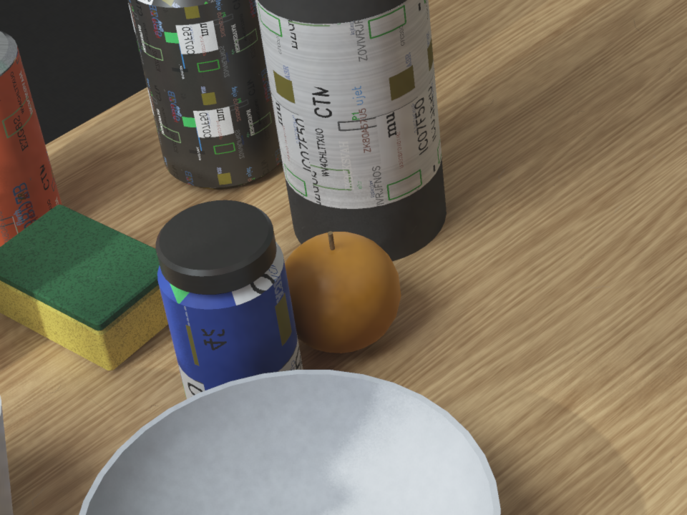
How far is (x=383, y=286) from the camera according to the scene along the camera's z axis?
2.604ft

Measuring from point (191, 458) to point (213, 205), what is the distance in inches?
4.74

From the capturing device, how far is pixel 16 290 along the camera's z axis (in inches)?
33.37

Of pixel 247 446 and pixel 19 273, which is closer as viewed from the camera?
pixel 247 446

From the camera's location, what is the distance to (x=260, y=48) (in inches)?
35.28

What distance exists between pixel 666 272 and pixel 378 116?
0.175 meters

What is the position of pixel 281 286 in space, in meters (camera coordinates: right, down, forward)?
(-0.029, 0.014, 0.751)

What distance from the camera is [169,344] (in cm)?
84.3

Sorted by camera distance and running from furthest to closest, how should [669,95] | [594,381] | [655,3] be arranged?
[655,3]
[669,95]
[594,381]

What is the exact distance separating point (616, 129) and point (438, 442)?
0.994 feet

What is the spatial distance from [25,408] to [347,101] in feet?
0.747

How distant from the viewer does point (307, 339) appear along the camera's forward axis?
0.802 meters

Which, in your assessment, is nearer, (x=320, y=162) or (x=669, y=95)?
(x=320, y=162)

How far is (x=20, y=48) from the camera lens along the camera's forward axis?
7.488ft

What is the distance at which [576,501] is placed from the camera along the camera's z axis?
73.0 cm

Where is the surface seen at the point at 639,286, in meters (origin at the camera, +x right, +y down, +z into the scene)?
(0.156, 0.015, 0.838)

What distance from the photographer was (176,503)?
732 mm

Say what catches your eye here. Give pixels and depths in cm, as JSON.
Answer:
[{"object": "jar", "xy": [225, 295], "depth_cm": 73.4}]
